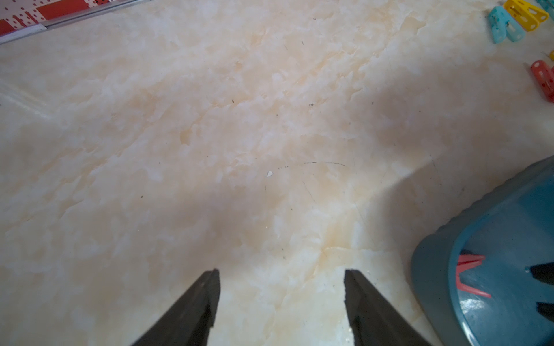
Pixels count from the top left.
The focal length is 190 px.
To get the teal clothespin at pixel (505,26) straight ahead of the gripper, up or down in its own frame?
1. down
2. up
2

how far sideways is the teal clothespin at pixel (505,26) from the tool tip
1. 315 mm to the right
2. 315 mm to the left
1

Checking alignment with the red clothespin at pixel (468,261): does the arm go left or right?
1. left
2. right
2

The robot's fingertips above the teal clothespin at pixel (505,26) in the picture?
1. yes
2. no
2

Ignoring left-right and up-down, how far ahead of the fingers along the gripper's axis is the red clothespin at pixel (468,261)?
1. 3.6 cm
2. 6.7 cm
2

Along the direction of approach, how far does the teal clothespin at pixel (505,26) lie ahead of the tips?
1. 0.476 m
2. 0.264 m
2

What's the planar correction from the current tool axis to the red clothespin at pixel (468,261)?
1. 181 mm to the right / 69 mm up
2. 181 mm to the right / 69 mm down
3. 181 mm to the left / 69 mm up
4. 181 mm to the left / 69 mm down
2

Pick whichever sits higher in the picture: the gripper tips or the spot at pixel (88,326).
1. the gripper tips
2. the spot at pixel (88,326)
1

